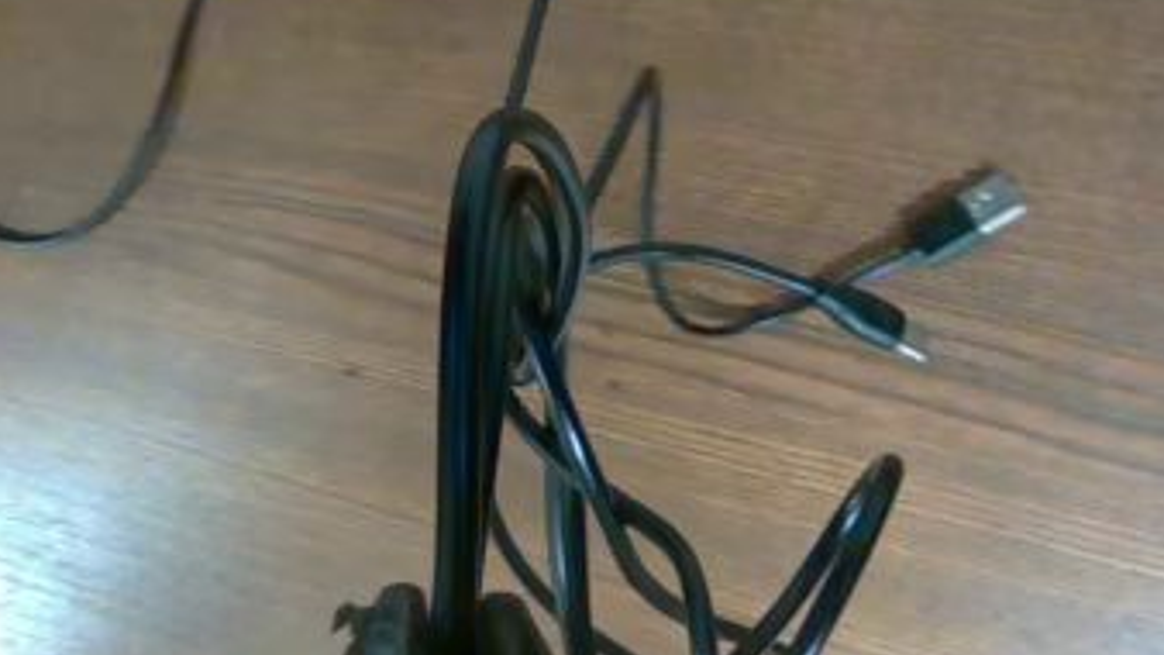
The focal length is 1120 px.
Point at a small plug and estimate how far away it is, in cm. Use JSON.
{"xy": [969, 218], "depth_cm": 30.9}
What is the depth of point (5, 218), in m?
0.428
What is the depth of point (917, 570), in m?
0.317
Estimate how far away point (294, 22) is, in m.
0.383
